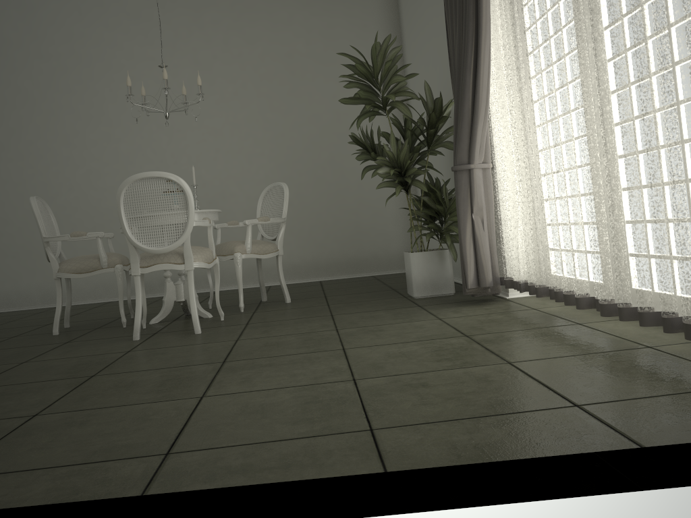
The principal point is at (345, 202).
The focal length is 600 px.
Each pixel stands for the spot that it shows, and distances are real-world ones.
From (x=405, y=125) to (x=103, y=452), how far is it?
379cm

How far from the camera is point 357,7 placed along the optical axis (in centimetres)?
728

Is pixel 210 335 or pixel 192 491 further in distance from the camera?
pixel 210 335

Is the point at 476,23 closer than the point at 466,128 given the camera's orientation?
Yes

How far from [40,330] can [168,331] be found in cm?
144

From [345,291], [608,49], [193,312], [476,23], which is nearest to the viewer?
[608,49]

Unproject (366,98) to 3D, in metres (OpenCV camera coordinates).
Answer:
(0.16, -0.79, 4.54)

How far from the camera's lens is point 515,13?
343 cm

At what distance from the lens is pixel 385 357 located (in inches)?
104

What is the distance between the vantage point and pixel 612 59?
2.51 metres

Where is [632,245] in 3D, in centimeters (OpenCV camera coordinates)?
(114, 17, 236)

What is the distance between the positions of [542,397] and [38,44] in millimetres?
7074

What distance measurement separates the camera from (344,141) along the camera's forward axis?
7181 mm

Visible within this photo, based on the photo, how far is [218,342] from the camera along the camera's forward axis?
3433 mm

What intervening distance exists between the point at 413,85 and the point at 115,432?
216 inches

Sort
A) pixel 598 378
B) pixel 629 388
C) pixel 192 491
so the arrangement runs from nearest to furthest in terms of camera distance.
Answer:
pixel 192 491 → pixel 629 388 → pixel 598 378

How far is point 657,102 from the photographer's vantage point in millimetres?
2201

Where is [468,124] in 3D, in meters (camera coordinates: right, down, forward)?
(0.80, -0.51, 3.87)

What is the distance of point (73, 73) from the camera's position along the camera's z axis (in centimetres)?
700

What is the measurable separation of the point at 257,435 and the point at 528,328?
68.1 inches

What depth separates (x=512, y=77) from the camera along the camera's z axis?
3527 millimetres

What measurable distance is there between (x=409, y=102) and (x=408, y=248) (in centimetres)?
175

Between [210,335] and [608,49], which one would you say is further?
[210,335]
